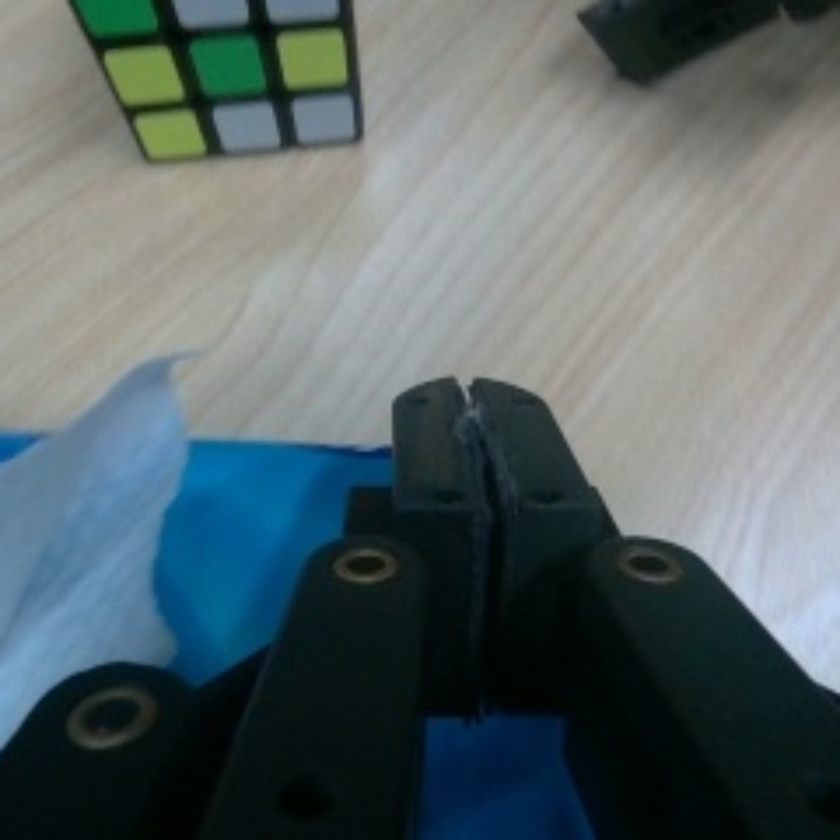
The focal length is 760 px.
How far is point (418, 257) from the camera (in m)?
0.178
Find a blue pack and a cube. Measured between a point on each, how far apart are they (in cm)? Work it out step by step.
Blue pack: pixel (260, 526), depth: about 15.5 cm
Cube: pixel (222, 68), depth: about 16.4 cm
Difference in the image plane: about 9.9 cm
Depth difference = 16.4 - 15.5 = 0.9 cm
Total distance = sqrt(difference in the image plane^2 + depth difference^2) = sqrt(9.9^2 + 0.9^2) = 9.9 cm
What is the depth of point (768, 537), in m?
0.153
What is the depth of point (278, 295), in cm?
17.6
